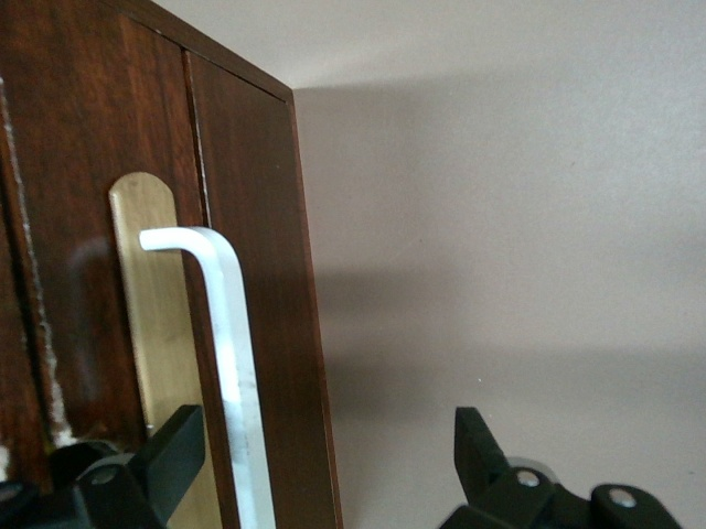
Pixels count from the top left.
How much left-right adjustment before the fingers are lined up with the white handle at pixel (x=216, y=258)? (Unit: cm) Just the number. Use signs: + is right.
-3.7
